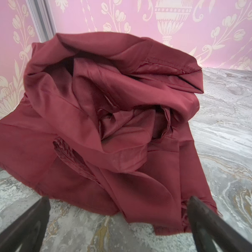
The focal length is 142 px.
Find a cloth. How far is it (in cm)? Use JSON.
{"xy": [71, 122], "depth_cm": 10.7}
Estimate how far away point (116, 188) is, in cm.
13.8
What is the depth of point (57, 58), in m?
0.109
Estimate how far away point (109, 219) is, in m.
0.145
